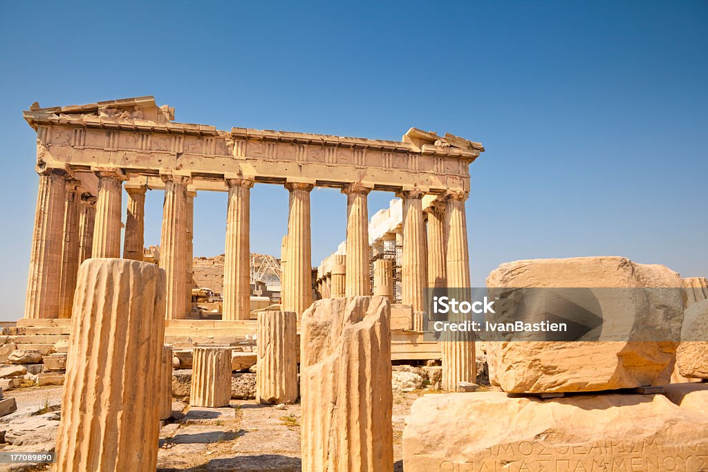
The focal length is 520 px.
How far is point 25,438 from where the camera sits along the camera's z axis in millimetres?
6520

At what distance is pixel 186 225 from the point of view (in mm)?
22203

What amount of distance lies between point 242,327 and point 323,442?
49.4ft

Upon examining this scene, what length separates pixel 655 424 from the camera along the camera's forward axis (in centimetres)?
394

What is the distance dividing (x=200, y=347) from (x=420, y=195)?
1433cm

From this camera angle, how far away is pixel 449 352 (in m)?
12.9

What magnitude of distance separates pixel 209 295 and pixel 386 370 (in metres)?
30.2

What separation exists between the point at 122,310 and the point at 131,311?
0.07 m

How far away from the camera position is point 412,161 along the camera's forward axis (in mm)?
23156

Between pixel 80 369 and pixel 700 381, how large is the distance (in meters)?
6.18

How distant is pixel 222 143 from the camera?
21250 mm

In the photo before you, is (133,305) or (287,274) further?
(287,274)

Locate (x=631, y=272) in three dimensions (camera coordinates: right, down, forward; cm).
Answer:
(221, 29, 415)

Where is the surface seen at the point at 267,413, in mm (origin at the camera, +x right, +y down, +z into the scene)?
(-1627, 3359, 9852)

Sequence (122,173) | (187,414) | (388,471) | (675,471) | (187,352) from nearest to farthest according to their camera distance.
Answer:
(675,471)
(388,471)
(187,414)
(187,352)
(122,173)

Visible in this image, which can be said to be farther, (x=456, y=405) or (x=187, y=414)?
(x=187, y=414)

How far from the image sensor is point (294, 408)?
10.6 meters

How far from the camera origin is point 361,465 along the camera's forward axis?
463cm

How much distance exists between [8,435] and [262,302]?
2415 cm

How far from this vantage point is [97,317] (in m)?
4.81

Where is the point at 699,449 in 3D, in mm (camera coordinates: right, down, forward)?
(2590, 1602, 3908)

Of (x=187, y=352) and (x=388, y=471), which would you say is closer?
(x=388, y=471)

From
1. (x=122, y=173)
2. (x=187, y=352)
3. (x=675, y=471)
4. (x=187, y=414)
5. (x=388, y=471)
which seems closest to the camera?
(x=675, y=471)
